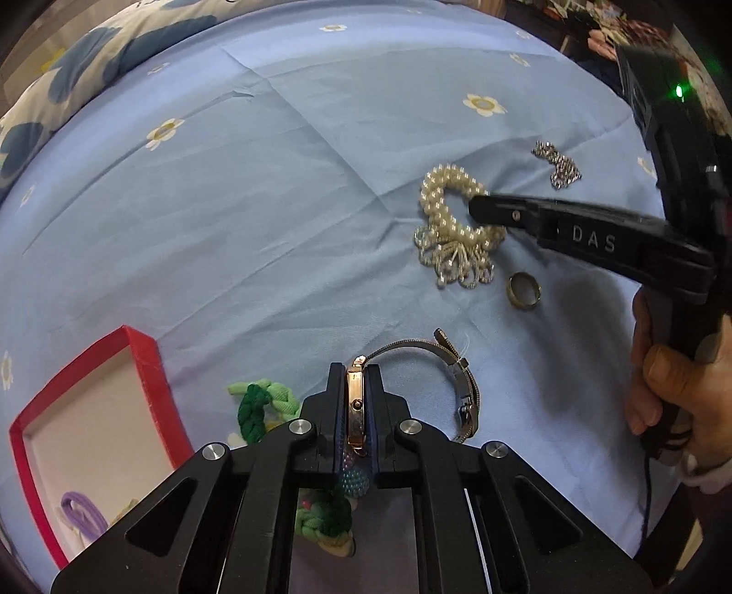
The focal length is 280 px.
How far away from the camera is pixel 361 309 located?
0.143 meters

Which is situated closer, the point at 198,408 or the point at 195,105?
the point at 198,408

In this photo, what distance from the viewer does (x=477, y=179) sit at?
177 millimetres

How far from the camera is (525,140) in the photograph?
0.203 m

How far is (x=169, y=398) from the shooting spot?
11.7 cm

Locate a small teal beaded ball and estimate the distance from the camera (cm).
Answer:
(353, 481), 10.3 cm

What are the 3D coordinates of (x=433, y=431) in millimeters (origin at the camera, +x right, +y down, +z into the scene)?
(23, 39, 75)

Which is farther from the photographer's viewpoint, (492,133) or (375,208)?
(492,133)

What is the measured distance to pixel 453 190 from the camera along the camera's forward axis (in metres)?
0.172

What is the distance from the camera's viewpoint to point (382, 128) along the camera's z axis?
0.193 metres

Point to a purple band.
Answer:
(83, 512)

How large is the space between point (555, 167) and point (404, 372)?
0.240m

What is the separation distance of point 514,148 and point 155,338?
31.0 centimetres

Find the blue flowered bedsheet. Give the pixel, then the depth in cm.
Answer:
(256,192), 16.9 cm

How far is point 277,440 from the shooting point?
2.77 inches

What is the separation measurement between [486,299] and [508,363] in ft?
0.124

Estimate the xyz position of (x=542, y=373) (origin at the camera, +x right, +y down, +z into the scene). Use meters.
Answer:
(0.106, 0.041, 0.128)

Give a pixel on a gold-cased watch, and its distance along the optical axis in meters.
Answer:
[356,407], 0.105 meters

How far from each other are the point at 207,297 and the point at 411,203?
134 millimetres

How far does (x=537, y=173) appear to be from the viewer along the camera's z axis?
188mm

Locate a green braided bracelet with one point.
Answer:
(254, 409)

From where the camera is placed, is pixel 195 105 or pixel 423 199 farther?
pixel 195 105

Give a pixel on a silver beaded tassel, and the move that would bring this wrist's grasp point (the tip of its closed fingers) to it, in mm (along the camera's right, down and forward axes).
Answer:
(453, 265), offset (56, -55, 20)
